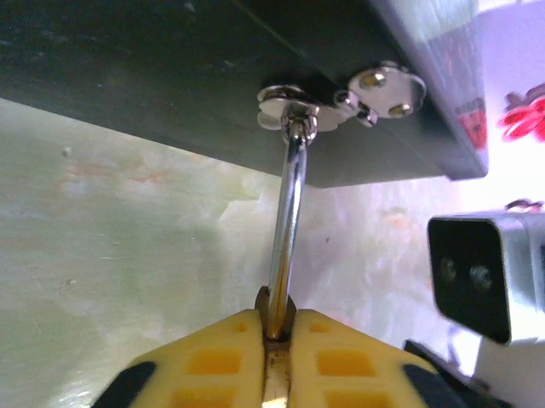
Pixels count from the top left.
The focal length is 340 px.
Prompt: Which of the box at 170,68 or pixel 83,204 is the shorter distance from the camera?
Response: the box at 170,68

Prompt: What's the distance from my viewpoint to pixel 497,133 in cm?
Response: roughly 50.3 cm

Prompt: I want to know how far the hasp at 294,106 is from the camera. Report lengths in cm.
Response: roughly 7.1 cm

Prompt: Pixel 347,337: more than 4 cm from the lens or not? Return a boolean.
Response: true

Prompt: Compute the depth of pixel 174,235 in camera coordinates. Report lengths in cm.
Response: roughly 11.7 cm

Prompt: Work out which of pixel 221,352 and pixel 235,292 is closer to the camera.
Response: pixel 221,352

Prompt: Now find how far the hasp at 294,106 is from pixel 174,235. Report lengths in cm.
Response: roughly 6.8 cm

